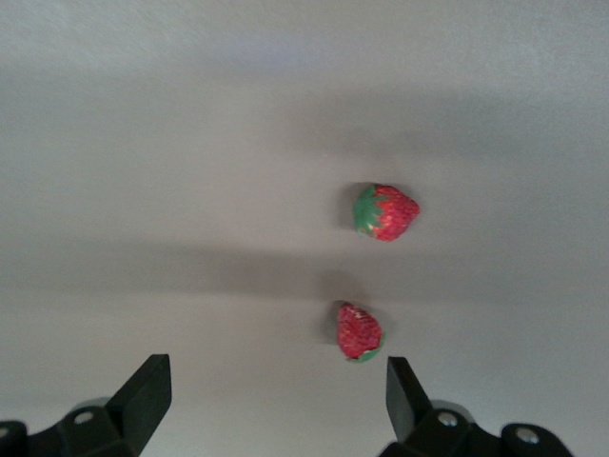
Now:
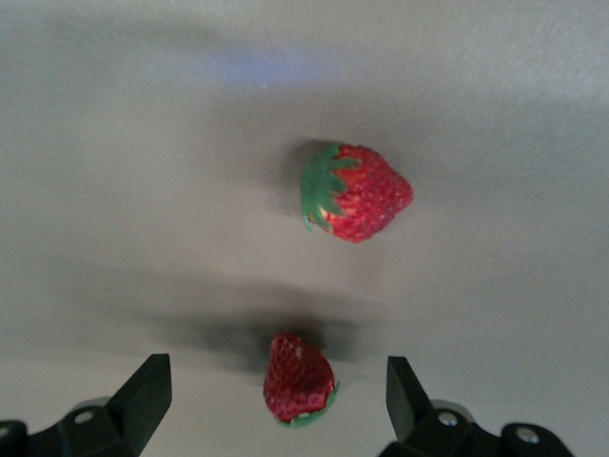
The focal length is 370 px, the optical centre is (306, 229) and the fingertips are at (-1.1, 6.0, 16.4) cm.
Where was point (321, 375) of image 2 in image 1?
[374, 327]
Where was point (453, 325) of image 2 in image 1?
[454, 287]
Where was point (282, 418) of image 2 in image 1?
[352, 356]
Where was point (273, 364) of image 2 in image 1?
[342, 323]
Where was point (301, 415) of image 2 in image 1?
[365, 352]
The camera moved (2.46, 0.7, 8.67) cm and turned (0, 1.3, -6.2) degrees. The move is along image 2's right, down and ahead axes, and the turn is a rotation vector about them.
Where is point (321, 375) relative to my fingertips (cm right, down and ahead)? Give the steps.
In image 1: (374, 327)
Lens distortion: small
With the camera's turn undone = (374, 327) rotated by (0, -1.3, 6.2) degrees = (354, 333)
Parallax in y = 333 - 375 = -42 px
Pixels from centre = 333 - 229 = 104 px
Depth = (focal length * move down - pixels from centre * move ahead) / parallax = (370 * 0.7 - 104 * 8.67) / (-42) = (259 - 901.68) / (-42) = -642.68 / (-42) = 15.3 cm
Right of the camera = (x - centre x) * depth / focal length = (321 - 306) * 15.3 / 370 = 0.6 cm
Down from the camera = (y - centre y) * depth / focal length = (375 - 229) * 15.3 / 370 = 6.0 cm
Offset = (right, down, depth) - fingertips = (0.6, 6.0, 15.3) - (-1.1, 6.0, 16.4) = (1.7, 0.0, -1.1) cm
Between the fingers? yes
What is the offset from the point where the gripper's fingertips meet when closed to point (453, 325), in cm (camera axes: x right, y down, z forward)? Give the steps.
In image 1: (454, 287)
Lens distortion: small
With the camera's turn undone = (454, 287) rotated by (0, -1.3, 6.2) degrees = (437, 302)
Parallax in y = 302 - 325 = -23 px
Pixels from centre = 302 - 229 = 73 px
Depth = (focal length * move down - pixels from centre * move ahead) / parallax = (370 * 0.7 - 73 * 8.67) / (-23) = (259 - 632.91) / (-23) = -373.91 / (-23) = 16.3 cm
Right of the camera = (x - centre x) * depth / focal length = (453 - 306) * 16.3 / 370 = 6.5 cm
Down from the camera = (y - centre y) * depth / focal length = (325 - 229) * 16.3 / 370 = 4.2 cm
Offset = (right, down, depth) - fingertips = (6.5, 4.2, 16.3) - (-1.1, 6.0, 16.4) = (7.6, -1.8, -0.1) cm
Between the fingers? no
